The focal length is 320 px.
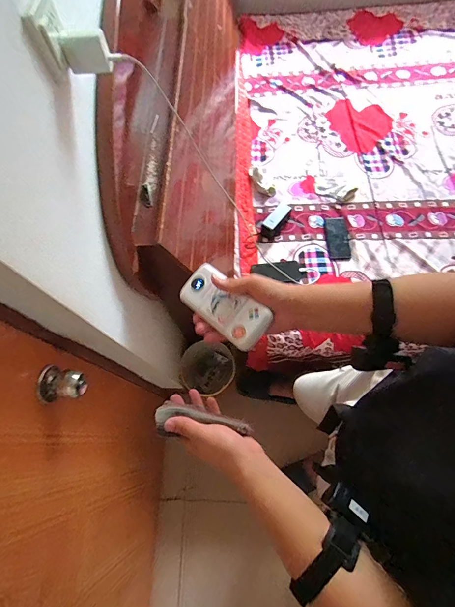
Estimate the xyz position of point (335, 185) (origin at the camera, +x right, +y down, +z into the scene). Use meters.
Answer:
(0.411, -0.448, 1.217)

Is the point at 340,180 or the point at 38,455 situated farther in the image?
the point at 340,180

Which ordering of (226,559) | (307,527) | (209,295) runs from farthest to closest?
1. (226,559)
2. (209,295)
3. (307,527)

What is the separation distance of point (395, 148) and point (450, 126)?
0.26 meters

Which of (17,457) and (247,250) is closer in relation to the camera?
(17,457)

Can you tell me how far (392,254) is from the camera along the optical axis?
3.609 ft

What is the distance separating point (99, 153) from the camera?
62.1 cm

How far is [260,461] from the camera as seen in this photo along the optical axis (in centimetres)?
40.3

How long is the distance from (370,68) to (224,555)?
7.240 ft

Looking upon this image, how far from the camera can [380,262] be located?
1.09 meters

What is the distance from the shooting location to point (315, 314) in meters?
0.43

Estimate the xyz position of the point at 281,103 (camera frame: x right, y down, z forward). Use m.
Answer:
(0.239, -0.882, 1.415)

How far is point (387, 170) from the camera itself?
1.25 metres

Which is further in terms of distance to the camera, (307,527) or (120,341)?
(120,341)

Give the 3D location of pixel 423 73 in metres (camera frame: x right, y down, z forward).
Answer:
(0.882, -1.032, 1.443)

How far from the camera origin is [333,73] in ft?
4.82

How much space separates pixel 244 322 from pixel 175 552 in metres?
1.29

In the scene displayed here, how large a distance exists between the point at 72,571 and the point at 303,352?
0.79 m

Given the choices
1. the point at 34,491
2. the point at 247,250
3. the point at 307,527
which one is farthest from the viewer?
the point at 247,250

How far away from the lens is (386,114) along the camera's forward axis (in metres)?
1.35

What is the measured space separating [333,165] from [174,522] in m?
1.57

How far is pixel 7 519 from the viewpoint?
49.9 cm

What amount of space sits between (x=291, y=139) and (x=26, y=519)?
4.746ft
